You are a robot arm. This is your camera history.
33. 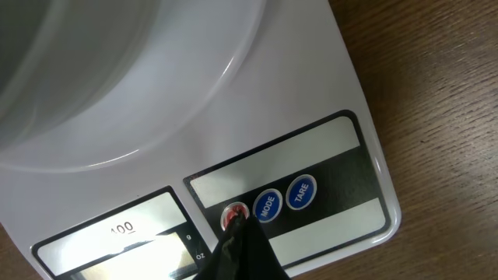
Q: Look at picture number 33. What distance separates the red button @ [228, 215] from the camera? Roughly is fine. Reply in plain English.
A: Estimated at 0.10 m.
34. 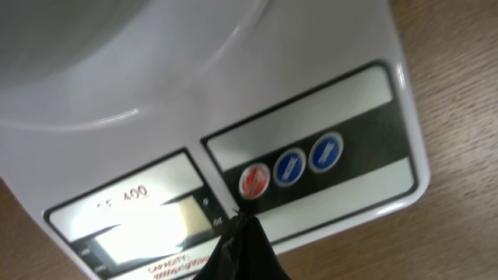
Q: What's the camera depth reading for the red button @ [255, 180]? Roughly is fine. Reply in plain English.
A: 0.10 m, roughly.
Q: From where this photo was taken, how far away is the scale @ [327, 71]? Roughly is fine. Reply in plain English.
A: It's about 0.08 m away.
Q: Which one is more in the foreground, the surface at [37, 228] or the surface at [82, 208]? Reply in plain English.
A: Looks like the surface at [82, 208].
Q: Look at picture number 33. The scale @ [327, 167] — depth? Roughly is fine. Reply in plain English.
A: I'd estimate 0.10 m.
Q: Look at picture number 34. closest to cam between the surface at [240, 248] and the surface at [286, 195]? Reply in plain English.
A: The nearer one is the surface at [240, 248].
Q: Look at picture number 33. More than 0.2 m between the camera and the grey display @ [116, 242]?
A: nope
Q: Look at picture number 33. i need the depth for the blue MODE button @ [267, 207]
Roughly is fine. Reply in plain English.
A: The camera is 0.10 m from the blue MODE button @ [267, 207].
